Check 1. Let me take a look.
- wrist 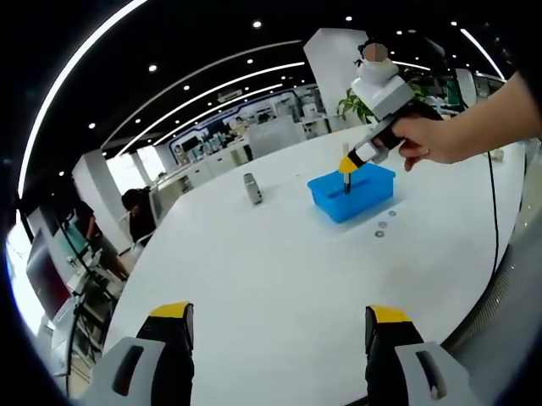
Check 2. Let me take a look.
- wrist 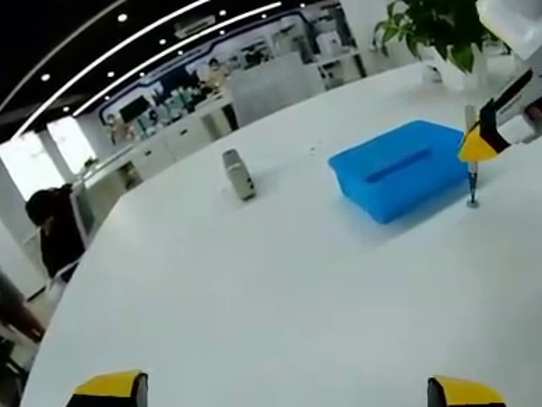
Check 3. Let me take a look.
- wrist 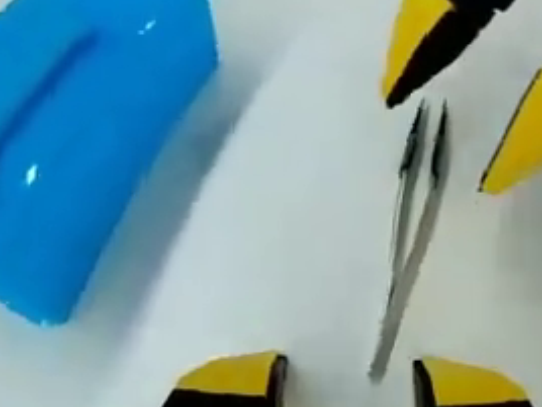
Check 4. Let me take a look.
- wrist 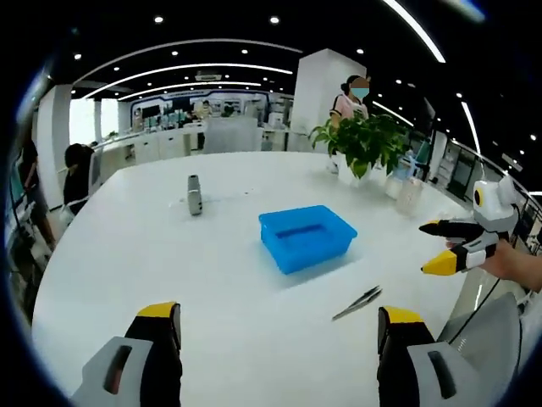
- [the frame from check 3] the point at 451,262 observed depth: 0.14 metres
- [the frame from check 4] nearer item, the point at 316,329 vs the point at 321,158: the point at 316,329
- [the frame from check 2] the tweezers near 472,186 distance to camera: 0.27 metres
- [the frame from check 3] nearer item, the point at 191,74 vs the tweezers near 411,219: the tweezers near 411,219
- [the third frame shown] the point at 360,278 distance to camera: 0.15 metres
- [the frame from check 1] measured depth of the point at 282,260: 0.30 metres
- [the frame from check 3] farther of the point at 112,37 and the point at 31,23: the point at 112,37
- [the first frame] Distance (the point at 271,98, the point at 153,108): 3.38 metres
